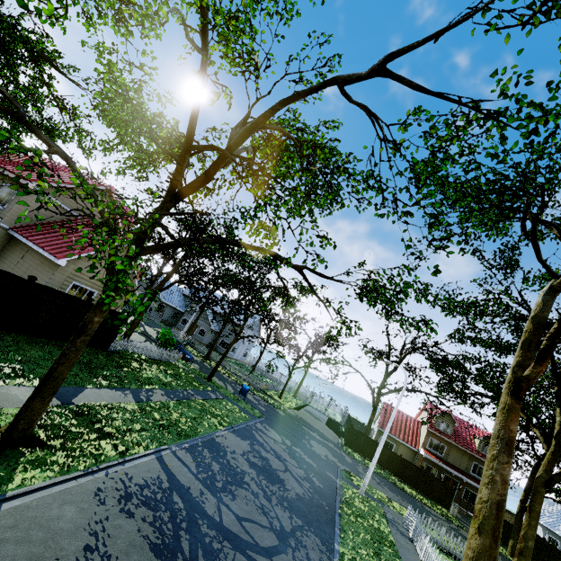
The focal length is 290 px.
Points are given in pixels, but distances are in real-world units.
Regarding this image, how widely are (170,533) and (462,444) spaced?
1565 inches

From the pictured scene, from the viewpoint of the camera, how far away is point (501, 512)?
516 inches

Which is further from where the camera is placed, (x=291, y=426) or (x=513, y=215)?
(x=291, y=426)

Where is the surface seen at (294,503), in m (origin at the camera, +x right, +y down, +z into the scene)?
(0.58, 9.44, 12.36)

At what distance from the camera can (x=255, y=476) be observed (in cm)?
1276

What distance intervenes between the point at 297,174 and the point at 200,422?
45.9 ft

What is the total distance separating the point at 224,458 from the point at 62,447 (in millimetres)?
6887

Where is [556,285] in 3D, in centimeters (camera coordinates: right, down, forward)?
(1579, 25, 1658)

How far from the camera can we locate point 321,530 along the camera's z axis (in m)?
11.4

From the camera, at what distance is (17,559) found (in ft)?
15.7

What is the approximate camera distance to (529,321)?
16.2m

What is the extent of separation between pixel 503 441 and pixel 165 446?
15.6 m

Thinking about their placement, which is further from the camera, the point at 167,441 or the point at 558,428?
the point at 558,428

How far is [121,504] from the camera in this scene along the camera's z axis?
7.09 m

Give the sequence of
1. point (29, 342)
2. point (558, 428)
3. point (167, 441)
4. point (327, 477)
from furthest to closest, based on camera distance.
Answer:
1. point (558, 428)
2. point (327, 477)
3. point (29, 342)
4. point (167, 441)

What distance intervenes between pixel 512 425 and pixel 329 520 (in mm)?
10097

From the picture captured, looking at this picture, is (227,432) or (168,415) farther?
(227,432)

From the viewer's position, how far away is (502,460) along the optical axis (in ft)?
45.6

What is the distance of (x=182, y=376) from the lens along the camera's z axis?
21.8 meters

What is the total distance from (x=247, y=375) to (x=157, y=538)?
119 feet

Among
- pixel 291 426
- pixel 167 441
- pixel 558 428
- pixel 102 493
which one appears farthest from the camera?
pixel 291 426

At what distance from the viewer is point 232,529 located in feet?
27.9

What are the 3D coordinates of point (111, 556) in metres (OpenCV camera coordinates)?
(-3.34, 5.43, 5.70)
